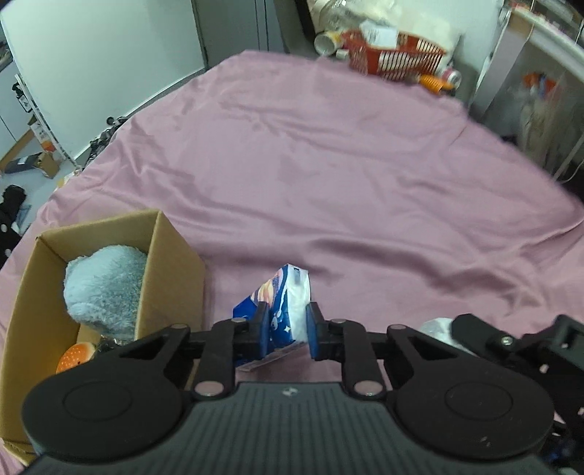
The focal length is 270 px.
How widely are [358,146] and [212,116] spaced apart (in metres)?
0.207

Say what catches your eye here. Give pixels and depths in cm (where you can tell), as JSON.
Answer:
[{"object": "blue tissue pack", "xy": [288, 292]}, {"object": "red wire basket", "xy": [397, 54]}, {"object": "wad", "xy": [436, 327]}, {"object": "pink bedsheet", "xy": [328, 164], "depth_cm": 28.4}, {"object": "grey plush toy", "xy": [102, 281], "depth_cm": 15.2}, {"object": "open cardboard box", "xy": [175, 263], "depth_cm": 16.7}]

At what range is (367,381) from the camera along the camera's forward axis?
62 mm

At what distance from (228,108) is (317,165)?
173 mm

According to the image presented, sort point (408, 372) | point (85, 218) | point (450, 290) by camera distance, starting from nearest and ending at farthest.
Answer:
point (408, 372)
point (450, 290)
point (85, 218)

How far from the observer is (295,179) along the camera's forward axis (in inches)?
10.89

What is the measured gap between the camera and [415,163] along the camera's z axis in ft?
0.914

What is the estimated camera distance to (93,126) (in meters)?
0.934

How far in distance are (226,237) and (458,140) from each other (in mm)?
321

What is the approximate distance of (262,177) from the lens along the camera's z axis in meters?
0.282

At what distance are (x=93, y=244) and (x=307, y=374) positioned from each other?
0.638ft

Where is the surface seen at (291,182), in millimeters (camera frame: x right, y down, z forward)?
(2, -64, 275)

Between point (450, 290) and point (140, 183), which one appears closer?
point (450, 290)

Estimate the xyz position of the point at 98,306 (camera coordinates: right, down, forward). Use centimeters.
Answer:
(-12.9, 4.2, 14.8)

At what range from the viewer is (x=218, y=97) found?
370 millimetres

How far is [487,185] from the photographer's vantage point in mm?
259

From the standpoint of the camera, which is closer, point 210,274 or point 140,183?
point 210,274

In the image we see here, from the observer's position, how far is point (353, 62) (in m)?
0.432
